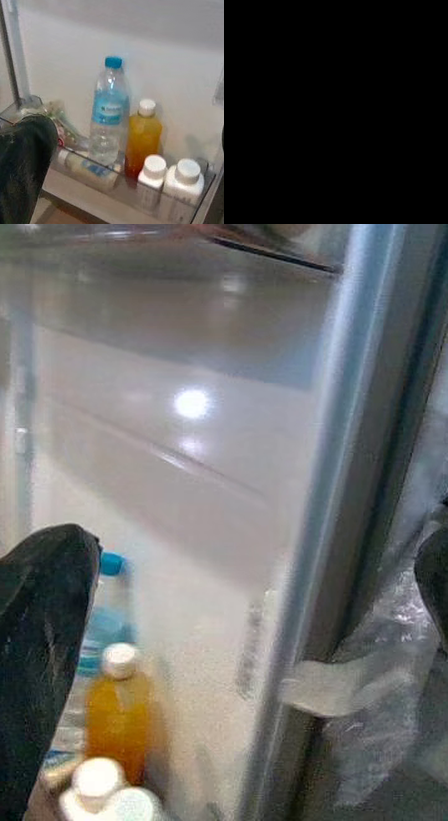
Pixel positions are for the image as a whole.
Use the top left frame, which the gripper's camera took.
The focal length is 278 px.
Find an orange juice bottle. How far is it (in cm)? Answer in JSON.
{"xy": [143, 137], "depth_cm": 50.2}
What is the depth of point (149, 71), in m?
0.493
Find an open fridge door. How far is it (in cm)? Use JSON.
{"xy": [139, 15], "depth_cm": 44.9}
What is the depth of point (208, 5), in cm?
39.4
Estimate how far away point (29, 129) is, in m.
0.084
